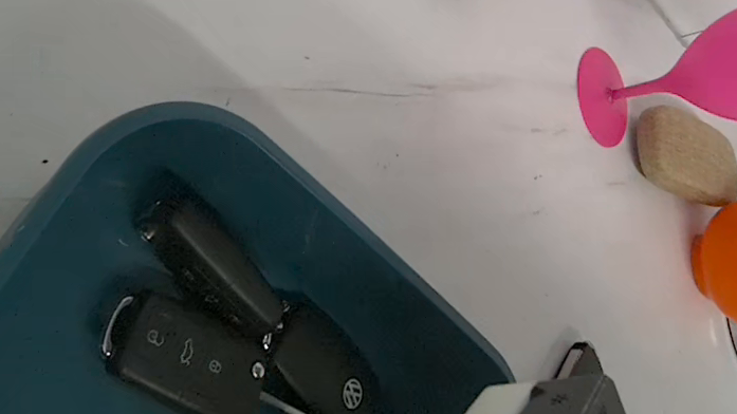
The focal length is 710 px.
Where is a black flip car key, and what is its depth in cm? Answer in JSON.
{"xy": [184, 234], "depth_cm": 26.1}
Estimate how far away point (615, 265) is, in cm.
54.9
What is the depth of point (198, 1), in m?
0.318
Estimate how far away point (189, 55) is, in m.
0.310
